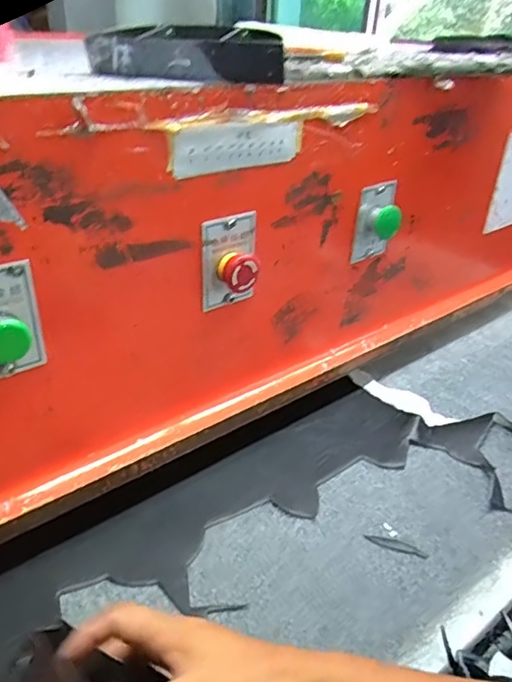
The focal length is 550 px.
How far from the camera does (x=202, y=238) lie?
492mm

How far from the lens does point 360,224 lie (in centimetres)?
62.4

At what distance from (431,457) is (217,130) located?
1.465 ft

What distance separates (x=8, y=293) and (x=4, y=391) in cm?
8.3

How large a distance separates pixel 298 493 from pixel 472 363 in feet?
1.279

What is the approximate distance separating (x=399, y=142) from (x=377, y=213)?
0.078m

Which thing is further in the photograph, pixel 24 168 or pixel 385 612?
pixel 385 612

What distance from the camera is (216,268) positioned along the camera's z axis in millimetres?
515

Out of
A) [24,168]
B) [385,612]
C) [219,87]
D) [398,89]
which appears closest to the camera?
[24,168]

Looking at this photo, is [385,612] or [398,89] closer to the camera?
[385,612]

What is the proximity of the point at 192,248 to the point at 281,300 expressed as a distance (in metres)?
0.136

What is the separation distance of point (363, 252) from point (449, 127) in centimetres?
17.5

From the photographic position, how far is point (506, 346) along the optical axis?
2.880 ft

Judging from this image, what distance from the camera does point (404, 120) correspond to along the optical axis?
58.1 cm

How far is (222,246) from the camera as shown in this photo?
0.511 metres

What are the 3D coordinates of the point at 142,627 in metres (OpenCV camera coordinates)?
(-0.069, 0.175, 0.333)

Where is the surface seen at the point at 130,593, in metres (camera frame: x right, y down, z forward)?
(-0.111, 0.223, 0.482)

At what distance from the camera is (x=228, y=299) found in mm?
539

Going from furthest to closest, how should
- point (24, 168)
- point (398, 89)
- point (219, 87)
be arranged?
1. point (398, 89)
2. point (219, 87)
3. point (24, 168)

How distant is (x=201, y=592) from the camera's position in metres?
0.490

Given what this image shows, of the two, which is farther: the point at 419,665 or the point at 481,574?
the point at 481,574

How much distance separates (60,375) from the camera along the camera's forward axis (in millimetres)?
456

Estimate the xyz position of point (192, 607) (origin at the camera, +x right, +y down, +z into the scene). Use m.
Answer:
(-0.056, 0.234, 0.477)
